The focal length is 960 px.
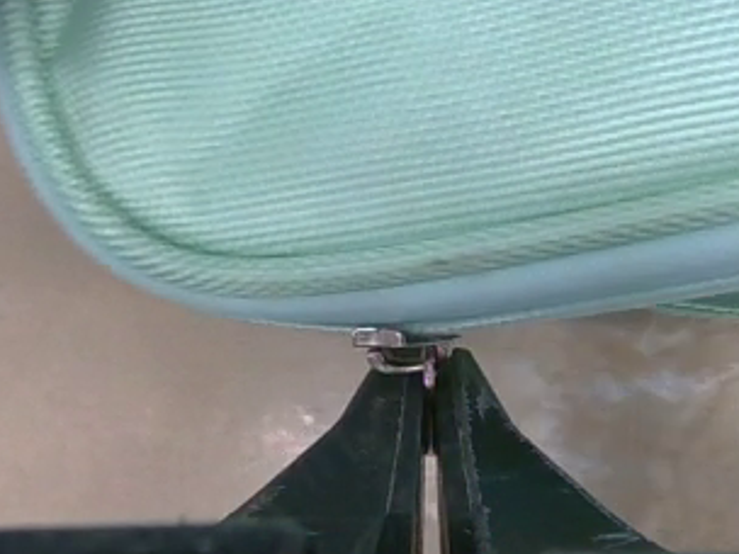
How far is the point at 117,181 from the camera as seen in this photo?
0.444 feet

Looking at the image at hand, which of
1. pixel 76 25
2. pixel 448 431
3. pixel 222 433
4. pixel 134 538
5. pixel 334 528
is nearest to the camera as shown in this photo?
pixel 134 538

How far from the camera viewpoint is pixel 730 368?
0.618 feet

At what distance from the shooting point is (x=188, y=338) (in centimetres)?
22.6

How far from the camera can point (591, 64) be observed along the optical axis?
111 millimetres

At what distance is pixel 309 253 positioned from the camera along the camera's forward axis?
0.125 metres

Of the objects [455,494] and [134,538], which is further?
[455,494]

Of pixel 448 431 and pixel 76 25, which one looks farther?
pixel 76 25

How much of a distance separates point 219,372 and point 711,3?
0.148m

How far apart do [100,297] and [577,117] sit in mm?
151

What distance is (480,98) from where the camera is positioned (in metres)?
0.116

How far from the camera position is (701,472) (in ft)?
0.626

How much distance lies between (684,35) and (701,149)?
14 mm

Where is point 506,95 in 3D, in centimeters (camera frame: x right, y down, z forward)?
(1.7, -2.2, 11.5)

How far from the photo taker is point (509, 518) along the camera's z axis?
81mm

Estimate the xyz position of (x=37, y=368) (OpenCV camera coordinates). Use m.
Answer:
(-0.080, 0.022, 0.238)

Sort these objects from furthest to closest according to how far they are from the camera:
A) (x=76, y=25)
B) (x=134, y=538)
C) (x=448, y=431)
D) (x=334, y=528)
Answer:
(x=76, y=25)
(x=448, y=431)
(x=334, y=528)
(x=134, y=538)

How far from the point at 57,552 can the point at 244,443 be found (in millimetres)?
190

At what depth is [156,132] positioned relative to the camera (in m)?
0.133

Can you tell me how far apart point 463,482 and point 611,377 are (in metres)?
0.112

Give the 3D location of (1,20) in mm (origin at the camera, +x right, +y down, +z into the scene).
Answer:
(-52, -37, 139)
